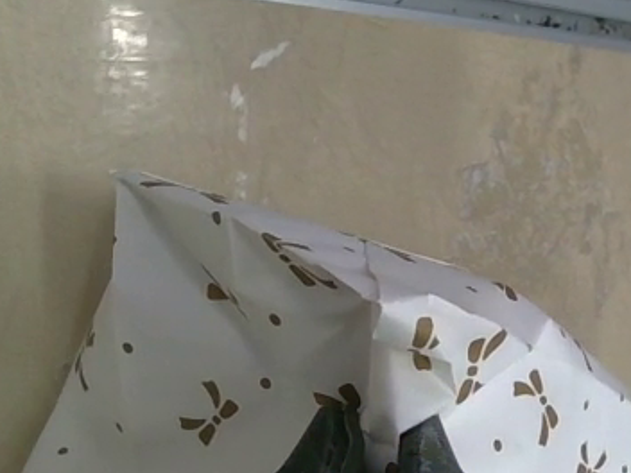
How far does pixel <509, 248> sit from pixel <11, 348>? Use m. 0.194
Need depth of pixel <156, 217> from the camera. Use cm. 19.5
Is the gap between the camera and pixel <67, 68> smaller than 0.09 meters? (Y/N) N.
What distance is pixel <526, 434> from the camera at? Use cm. 16.9
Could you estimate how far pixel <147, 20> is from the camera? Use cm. 22.7
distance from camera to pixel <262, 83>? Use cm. 24.8
